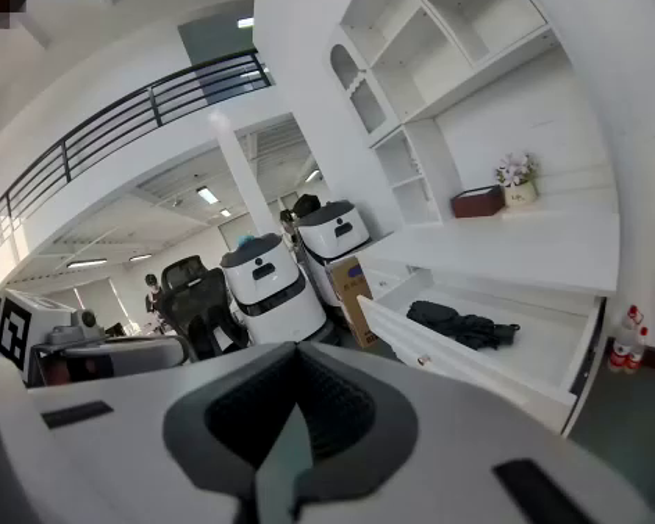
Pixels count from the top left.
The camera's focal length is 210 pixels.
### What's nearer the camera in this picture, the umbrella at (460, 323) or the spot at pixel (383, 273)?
The closer one is the umbrella at (460, 323).

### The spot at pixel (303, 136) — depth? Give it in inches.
Close to 131.3 in.

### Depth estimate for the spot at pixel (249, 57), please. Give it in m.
Depth: 2.037 m.

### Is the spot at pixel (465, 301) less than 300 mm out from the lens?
no

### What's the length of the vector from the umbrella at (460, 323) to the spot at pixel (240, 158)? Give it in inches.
Roughly 95.9 in in a straight line.

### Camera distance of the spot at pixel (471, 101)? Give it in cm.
I'd estimate 68.3 cm.

